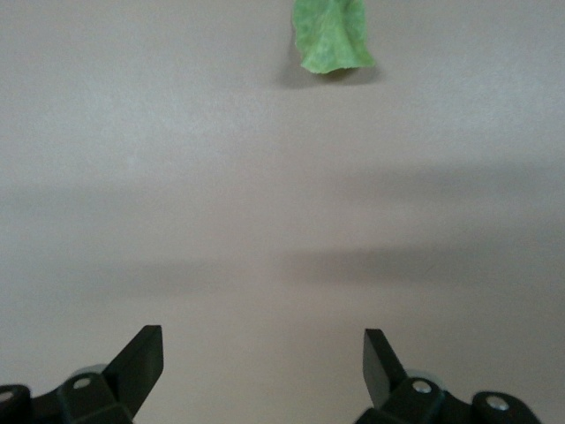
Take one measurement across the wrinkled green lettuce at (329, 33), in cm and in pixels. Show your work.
True size: about 6.3 cm
Edge pixels: (296, 39), (365, 28)
Apparent size = sqrt((365 - 296)^2 + (39 - 28)^2) = 70 px
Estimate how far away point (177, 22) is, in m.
0.31
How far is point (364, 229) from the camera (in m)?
0.34
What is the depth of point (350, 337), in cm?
35.8
